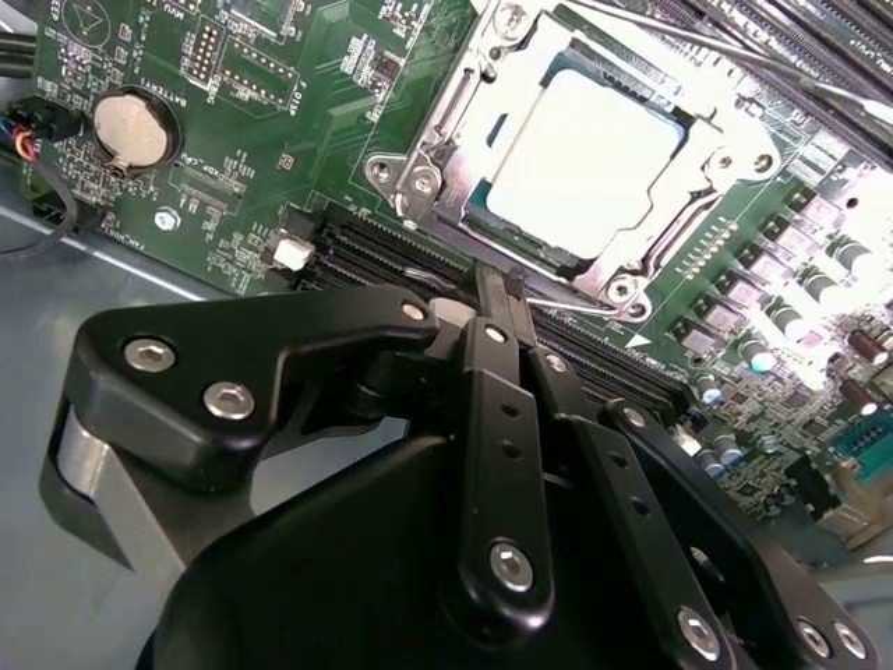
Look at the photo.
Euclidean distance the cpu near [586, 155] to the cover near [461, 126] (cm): 3.5
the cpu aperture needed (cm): 4.3
